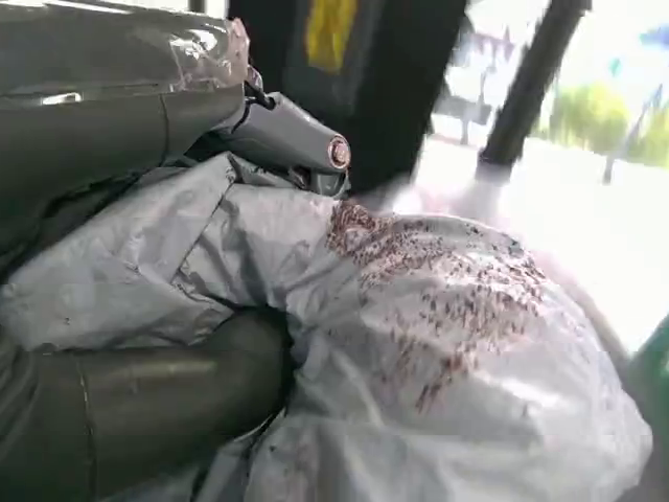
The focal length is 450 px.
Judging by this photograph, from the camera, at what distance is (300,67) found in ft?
0.910

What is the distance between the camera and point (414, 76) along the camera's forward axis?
26.5 centimetres

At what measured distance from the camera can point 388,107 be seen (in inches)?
10.91

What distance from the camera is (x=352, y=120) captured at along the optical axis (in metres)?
0.286

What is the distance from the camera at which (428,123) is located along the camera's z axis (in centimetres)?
27.6

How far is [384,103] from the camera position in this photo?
27.6 centimetres

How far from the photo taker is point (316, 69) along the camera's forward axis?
27.6 centimetres

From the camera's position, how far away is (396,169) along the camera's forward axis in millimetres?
294

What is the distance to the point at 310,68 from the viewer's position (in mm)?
276
